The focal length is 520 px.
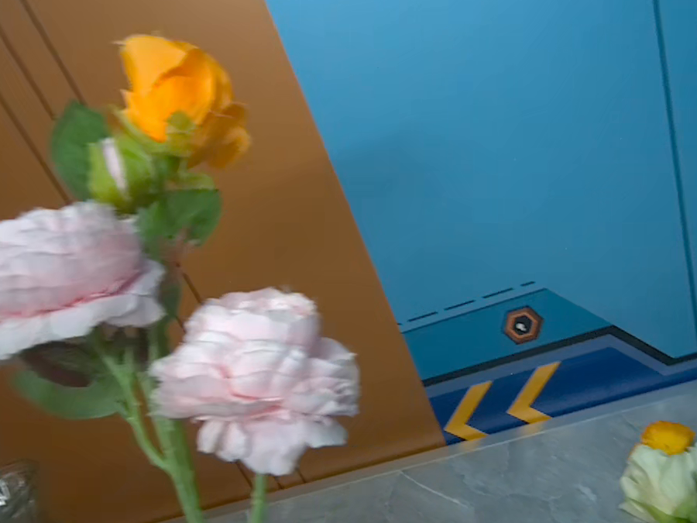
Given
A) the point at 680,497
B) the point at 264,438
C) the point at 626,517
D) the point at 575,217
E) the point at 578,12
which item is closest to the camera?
the point at 264,438

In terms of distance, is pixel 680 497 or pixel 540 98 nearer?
pixel 680 497

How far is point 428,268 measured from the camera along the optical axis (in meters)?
0.56

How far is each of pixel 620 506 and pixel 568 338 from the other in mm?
190

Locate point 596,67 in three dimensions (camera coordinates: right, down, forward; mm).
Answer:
(227, -165, 458)

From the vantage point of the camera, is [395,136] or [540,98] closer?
[540,98]

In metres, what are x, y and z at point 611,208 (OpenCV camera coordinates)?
(0.268, -0.052, 0.496)

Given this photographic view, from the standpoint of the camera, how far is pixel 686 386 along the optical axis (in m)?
0.51

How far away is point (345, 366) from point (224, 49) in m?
0.40

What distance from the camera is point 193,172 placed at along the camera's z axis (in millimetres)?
312

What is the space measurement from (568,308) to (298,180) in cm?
31.4

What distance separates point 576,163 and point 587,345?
0.20 meters

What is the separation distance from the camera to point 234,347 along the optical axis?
203 millimetres

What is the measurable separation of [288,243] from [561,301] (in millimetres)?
302

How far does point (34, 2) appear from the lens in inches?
21.81

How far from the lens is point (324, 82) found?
0.52 m

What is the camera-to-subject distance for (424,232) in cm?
55.0

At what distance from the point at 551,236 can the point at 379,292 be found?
0.641 ft

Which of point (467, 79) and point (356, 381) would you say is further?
point (467, 79)

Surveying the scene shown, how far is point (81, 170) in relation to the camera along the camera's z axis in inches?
11.52

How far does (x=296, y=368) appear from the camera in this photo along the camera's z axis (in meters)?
0.20

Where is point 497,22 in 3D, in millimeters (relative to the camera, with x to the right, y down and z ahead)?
(135, -196, 466)

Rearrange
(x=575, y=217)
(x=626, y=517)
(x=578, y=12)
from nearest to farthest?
(x=626, y=517) < (x=578, y=12) < (x=575, y=217)
